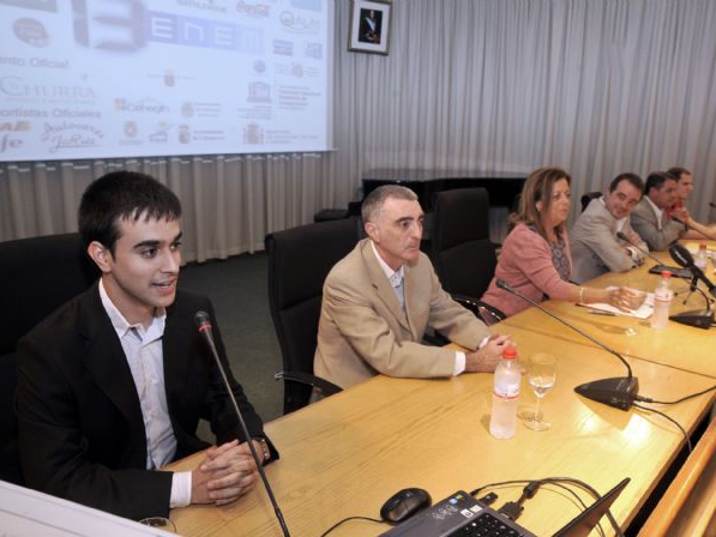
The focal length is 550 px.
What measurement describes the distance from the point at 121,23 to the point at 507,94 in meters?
4.54

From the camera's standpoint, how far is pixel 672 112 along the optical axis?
20.0ft

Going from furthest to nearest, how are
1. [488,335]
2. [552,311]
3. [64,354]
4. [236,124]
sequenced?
[236,124], [552,311], [488,335], [64,354]

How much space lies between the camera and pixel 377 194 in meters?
2.00

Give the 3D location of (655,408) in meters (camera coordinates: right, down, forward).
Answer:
(0.79, 0.37, 1.47)

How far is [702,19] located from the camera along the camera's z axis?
5845 millimetres

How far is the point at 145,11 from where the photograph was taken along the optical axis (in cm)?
430

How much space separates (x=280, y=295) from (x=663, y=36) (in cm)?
608

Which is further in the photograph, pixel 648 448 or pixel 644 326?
pixel 644 326

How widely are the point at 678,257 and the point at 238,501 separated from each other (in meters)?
2.47

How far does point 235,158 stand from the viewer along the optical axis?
210 inches

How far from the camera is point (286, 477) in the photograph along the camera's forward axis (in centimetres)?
116

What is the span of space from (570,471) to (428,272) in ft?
3.39

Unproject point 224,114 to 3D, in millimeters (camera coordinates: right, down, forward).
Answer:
(-1211, -1401, 4986)

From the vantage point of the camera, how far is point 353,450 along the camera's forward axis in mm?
1258

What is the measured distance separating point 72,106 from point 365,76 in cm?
336

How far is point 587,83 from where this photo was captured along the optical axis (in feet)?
21.0

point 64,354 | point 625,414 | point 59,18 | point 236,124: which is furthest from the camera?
point 236,124

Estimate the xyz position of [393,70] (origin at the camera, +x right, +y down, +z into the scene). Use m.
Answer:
(0.43, -2.38, 6.61)

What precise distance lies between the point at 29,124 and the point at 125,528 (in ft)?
13.8

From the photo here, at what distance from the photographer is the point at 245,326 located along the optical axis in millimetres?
3940

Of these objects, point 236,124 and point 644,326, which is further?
point 236,124

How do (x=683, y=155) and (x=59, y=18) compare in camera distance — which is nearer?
(x=59, y=18)
